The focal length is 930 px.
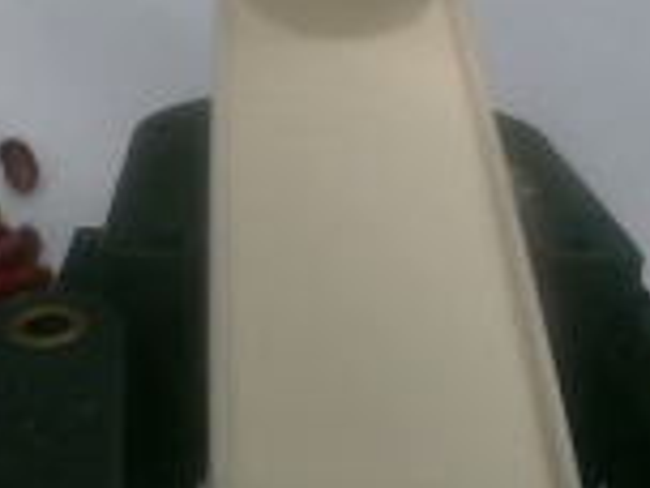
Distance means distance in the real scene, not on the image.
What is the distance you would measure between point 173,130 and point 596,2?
0.847 ft

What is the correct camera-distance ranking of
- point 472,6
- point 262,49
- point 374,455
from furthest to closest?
point 472,6
point 262,49
point 374,455

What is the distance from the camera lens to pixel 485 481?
0.236ft

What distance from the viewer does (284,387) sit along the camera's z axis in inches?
2.98

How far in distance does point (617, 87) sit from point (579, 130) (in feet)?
0.097

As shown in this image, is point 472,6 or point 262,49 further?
point 472,6

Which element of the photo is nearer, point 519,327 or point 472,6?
point 519,327

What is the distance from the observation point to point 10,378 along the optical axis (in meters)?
0.066

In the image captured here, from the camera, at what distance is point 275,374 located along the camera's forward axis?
76 millimetres

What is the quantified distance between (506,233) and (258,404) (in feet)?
0.089

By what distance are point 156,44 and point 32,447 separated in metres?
0.208

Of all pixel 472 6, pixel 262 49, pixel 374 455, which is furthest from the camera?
pixel 472 6

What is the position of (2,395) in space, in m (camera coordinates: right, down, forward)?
(-0.022, 0.010, 0.064)

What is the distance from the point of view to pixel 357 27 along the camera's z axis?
0.097 m

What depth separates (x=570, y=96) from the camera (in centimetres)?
28.3

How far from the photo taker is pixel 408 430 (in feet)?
0.242

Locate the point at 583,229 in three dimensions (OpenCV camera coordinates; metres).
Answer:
(0.023, -0.002, 0.087)

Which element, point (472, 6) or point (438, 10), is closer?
point (438, 10)

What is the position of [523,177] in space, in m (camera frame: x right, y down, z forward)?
(0.019, -0.007, 0.093)

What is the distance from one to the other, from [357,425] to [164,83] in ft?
0.606

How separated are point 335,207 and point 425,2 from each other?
0.029 m

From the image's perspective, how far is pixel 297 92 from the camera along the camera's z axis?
9.3 cm

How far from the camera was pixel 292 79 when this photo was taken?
9.4 centimetres
